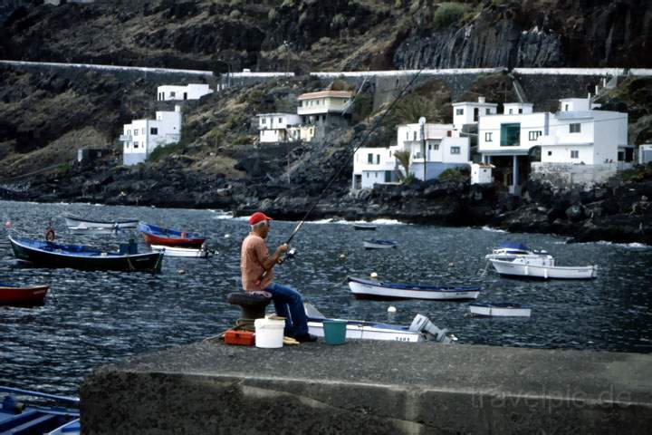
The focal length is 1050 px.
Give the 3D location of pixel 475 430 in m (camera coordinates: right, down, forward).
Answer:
(1.28, 1.82, 8.97)

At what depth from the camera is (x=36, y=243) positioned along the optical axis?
2216 inches

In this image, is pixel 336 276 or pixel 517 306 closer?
pixel 517 306

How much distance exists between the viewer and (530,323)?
121ft

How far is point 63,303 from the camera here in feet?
134

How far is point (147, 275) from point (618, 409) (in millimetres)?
45319

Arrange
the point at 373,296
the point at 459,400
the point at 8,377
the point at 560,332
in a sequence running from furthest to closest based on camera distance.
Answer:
the point at 373,296 → the point at 560,332 → the point at 8,377 → the point at 459,400

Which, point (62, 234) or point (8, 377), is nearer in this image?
point (8, 377)

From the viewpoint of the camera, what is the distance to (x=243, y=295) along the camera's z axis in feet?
37.0

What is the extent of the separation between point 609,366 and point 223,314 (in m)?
28.8

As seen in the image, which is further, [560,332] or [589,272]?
[589,272]

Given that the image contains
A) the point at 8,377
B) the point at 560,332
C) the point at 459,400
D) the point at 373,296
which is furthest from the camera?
the point at 373,296

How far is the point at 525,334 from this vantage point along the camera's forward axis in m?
34.2

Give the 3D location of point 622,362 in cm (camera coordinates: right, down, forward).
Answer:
(287, 141, 1014)

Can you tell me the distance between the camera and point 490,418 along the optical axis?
29.3ft

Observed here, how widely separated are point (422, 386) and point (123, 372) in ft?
9.06

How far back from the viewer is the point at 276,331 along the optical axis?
35.0 feet

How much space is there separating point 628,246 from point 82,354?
51.2 m

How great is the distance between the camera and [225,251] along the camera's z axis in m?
67.1

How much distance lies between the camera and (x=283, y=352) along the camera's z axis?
10.6 meters

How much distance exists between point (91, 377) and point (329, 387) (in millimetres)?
2252

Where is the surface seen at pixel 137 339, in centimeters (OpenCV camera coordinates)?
(-572, 369, 3170)

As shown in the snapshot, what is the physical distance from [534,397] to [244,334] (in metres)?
3.27
